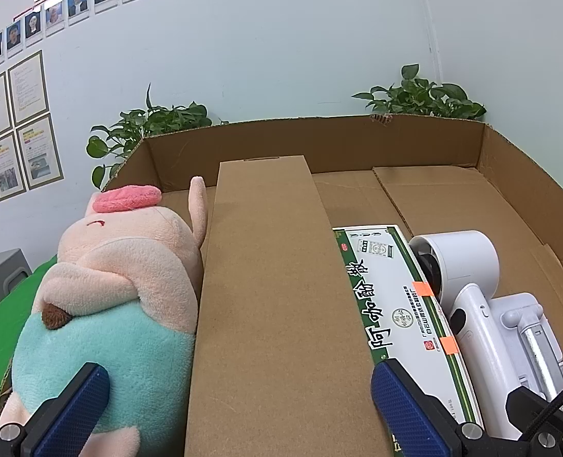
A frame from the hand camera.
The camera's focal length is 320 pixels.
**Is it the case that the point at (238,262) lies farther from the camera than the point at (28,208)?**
nope

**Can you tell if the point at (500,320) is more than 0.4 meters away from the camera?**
nope

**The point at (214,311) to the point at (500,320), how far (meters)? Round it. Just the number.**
0.20

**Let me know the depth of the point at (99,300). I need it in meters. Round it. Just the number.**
0.12

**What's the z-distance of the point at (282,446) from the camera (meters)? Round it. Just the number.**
0.09

